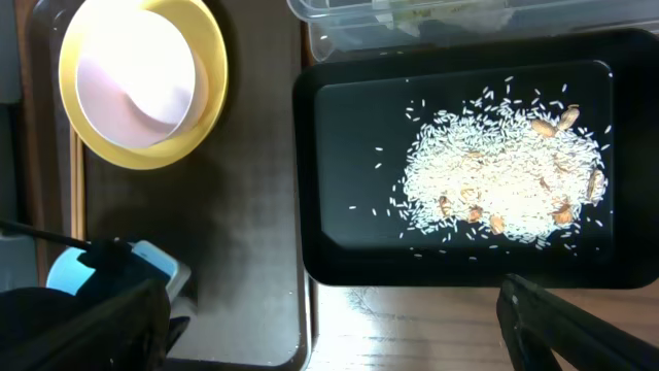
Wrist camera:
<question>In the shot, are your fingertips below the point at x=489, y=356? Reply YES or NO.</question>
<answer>NO.</answer>
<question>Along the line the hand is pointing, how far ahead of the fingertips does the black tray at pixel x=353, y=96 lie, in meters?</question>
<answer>0.240 m or so.</answer>
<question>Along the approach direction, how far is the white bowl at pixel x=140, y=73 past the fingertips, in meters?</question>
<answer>0.280 m from the fingertips.</answer>
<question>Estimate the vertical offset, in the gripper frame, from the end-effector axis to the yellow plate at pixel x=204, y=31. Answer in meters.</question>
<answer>It's 0.072 m up in the gripper's frame.</answer>
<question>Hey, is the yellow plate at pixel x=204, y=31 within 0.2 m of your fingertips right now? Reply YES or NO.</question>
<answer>NO</answer>
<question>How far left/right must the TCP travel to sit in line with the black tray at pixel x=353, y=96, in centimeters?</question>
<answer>Best guess: 2.3 cm to the right.</answer>
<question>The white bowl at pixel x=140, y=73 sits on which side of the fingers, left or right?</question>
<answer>My answer: left.</answer>
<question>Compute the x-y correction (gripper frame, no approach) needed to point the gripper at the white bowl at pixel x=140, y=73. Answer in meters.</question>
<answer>The gripper should go 0.191 m to the left and 0.033 m up.</answer>
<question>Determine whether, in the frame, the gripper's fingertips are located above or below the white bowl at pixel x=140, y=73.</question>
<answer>The gripper's fingertips appear below the white bowl at pixel x=140, y=73 in the frame.</answer>
